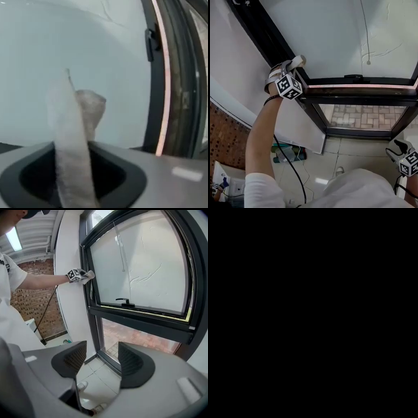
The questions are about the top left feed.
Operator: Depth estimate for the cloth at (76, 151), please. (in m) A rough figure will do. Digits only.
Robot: 0.09
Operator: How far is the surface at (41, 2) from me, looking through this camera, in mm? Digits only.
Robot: 180
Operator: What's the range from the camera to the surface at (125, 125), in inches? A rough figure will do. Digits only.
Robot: 13
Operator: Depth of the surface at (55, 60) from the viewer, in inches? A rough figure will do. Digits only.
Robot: 8
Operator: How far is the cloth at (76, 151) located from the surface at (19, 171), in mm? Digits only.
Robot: 53
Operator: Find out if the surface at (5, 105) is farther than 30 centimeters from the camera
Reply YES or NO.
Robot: NO.
